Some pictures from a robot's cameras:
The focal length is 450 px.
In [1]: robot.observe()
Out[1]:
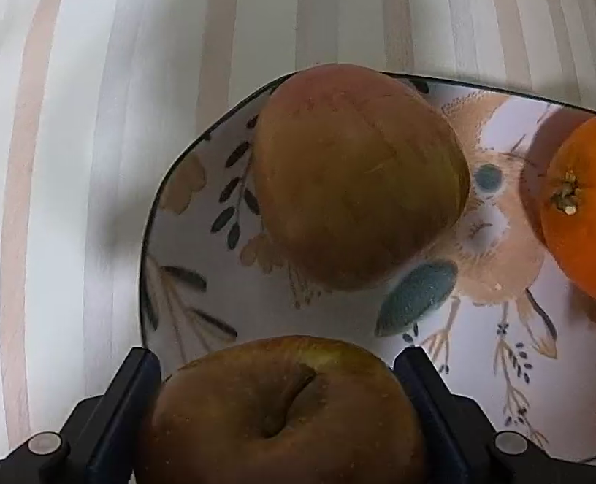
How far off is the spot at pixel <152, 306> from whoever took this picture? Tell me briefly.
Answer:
Approximately 5.4 inches.
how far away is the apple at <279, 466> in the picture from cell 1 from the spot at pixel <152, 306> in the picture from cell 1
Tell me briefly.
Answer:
~3.2 inches
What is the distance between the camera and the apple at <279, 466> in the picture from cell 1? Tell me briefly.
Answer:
About 2.8 inches from the camera.
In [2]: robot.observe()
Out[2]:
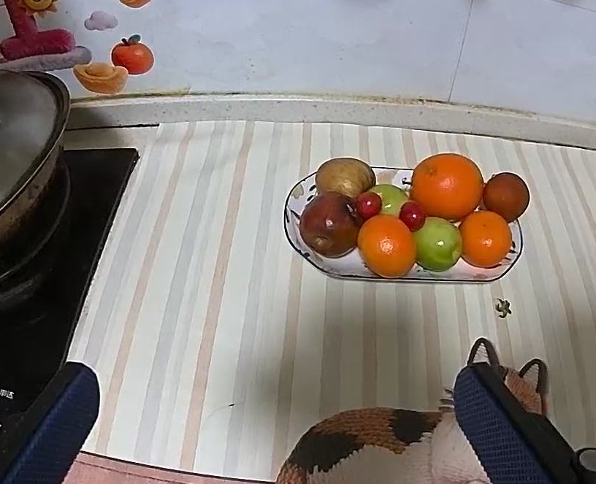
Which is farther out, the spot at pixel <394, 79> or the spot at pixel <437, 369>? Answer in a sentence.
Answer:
That's the spot at pixel <394, 79>.
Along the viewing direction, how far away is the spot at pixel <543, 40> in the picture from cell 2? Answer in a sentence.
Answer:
It's 19.3 inches away.
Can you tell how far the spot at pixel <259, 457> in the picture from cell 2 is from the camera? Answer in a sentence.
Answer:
It's roughly 14.3 inches from the lens.
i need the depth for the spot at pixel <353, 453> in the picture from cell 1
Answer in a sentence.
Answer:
It's 2.9 inches away.
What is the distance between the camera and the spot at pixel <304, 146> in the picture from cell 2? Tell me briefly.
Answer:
Depth: 23.5 inches.
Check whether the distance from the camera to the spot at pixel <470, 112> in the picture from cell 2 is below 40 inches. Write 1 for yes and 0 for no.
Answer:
1
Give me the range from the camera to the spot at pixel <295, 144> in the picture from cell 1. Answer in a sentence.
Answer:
Its depth is about 4.4 inches.
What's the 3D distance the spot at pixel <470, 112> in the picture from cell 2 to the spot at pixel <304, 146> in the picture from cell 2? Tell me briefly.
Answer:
approx 9.7 inches
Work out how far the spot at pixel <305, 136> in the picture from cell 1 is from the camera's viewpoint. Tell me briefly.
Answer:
Roughly 4.4 inches from the viewpoint.
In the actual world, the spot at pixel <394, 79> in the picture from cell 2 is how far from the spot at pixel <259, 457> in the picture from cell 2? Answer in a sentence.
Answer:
That's roughly 19.3 inches.
